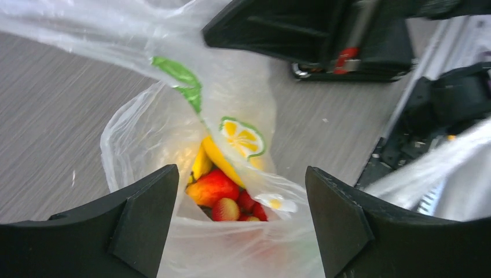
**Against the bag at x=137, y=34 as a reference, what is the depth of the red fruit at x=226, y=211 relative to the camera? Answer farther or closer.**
farther

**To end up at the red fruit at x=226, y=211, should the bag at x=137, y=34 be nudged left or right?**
right

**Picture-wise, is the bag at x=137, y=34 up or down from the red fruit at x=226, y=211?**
up

